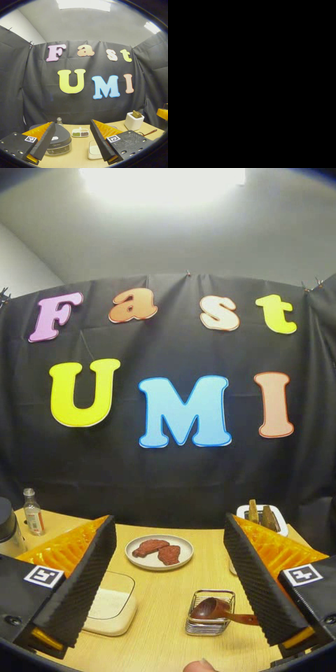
Of point 35,69 and point 43,36, the camera is farther from point 43,36.
Point 82,63 appears at a camera distance of 98.2 centimetres.
By my estimate, point 15,104 is 63.1 centimetres from the camera.
The camera sees point 123,121 at a depth of 74.5 centimetres.
Along the camera's viewing axis, point 83,35 is 241.3 centimetres out.
In camera coordinates, point 110,119 has a depth of 81.9 centimetres.
